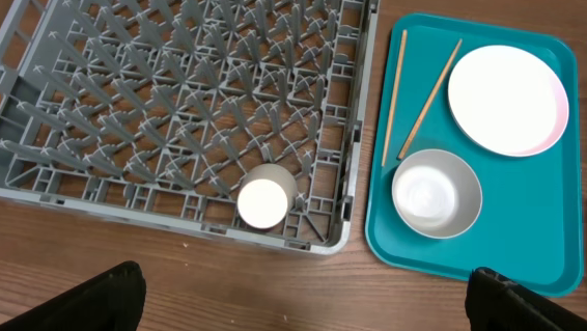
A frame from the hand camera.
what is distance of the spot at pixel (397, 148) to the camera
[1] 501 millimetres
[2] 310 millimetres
[1] 501 millimetres
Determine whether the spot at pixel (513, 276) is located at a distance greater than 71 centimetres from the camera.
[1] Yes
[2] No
[2] No
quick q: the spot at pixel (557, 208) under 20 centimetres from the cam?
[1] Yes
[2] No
[2] No
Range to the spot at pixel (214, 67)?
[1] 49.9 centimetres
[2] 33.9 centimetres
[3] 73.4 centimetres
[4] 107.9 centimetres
[1] 49.9 centimetres
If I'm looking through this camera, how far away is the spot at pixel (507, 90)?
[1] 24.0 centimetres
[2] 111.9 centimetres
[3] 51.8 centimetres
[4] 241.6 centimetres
[3] 51.8 centimetres
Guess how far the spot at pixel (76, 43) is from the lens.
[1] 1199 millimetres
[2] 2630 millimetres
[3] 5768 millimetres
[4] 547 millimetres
[4] 547 millimetres
